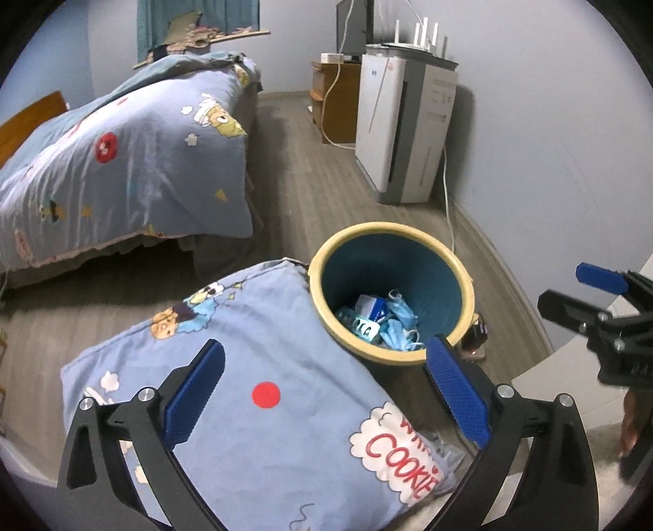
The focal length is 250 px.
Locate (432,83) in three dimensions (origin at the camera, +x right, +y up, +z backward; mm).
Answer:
(335, 585, -579)

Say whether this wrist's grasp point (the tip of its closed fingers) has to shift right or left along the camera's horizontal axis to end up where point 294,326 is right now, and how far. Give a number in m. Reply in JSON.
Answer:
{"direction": "left", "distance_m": 0.043}

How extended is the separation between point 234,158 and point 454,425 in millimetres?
738

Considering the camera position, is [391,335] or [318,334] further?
[391,335]

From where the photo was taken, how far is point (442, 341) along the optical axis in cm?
9.7

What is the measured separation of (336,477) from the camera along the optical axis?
21.1cm

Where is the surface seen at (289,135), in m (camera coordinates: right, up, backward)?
(-0.237, 0.858, -1.435)

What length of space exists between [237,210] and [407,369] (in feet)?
1.720

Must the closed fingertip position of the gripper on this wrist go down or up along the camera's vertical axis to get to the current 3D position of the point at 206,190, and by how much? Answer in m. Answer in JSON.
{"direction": "up", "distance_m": 0.202}

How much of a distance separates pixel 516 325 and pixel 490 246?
27.2 centimetres

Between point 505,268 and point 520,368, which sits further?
point 505,268

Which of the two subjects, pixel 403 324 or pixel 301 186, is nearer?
pixel 403 324

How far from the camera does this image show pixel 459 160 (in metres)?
0.771

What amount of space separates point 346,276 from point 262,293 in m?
0.176

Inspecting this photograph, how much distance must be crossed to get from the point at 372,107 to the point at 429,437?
1.043 m

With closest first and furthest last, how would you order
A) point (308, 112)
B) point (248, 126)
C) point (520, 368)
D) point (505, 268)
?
1. point (520, 368)
2. point (505, 268)
3. point (248, 126)
4. point (308, 112)

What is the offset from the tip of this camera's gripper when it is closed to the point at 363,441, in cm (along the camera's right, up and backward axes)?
(4.3, -16.4, -10.9)

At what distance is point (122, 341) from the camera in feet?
0.973

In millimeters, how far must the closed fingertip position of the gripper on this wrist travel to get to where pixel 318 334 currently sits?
203

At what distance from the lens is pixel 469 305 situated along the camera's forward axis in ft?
1.083

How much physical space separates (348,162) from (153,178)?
3.136ft

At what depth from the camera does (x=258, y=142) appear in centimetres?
135.7

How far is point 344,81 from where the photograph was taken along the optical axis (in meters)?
1.048

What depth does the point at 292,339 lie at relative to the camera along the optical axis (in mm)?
321

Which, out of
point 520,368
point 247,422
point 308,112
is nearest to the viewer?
point 247,422

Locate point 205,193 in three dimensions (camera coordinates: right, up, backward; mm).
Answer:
(-257, 162, -474)

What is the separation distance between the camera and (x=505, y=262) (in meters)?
0.642
